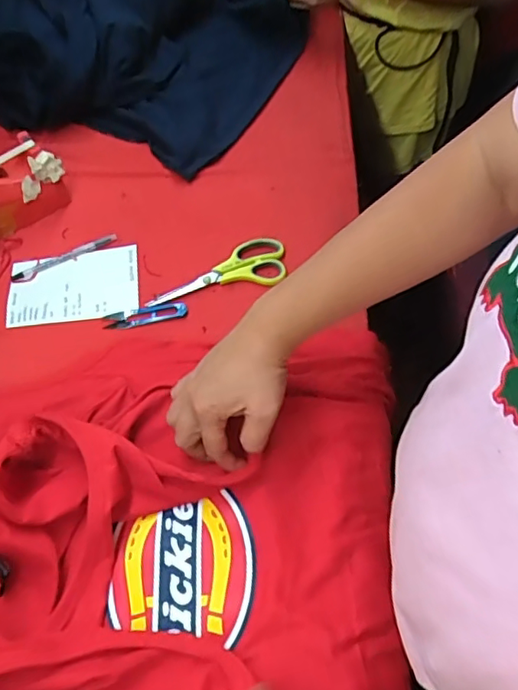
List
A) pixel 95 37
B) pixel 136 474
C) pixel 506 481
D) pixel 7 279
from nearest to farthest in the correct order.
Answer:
pixel 506 481, pixel 136 474, pixel 7 279, pixel 95 37

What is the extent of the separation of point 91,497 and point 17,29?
69.7cm

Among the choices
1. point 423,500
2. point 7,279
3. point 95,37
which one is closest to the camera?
point 423,500

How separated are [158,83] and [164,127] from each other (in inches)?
4.05

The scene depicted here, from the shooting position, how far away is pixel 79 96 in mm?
818

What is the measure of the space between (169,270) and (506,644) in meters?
0.556

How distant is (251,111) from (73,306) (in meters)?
0.457

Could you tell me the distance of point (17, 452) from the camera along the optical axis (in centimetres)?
49.1

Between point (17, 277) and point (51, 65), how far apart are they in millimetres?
388

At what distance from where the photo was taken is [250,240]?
2.425ft

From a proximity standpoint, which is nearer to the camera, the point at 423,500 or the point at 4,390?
the point at 423,500

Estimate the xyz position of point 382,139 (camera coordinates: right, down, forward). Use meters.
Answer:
(0.257, -0.436, 1.200)

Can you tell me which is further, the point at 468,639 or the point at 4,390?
the point at 4,390

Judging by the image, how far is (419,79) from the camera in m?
1.062

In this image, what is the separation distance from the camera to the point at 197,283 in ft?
2.290

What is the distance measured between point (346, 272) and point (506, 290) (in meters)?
0.184

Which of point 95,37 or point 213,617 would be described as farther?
point 95,37

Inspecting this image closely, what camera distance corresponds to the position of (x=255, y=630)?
48.5 cm

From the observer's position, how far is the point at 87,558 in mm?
497

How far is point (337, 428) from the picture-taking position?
57.7 cm

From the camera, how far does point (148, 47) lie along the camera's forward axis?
89.6 centimetres

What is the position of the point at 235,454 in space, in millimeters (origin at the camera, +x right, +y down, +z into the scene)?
(-24, 105, 536)

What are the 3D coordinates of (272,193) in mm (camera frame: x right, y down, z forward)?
(18, -215, 792)
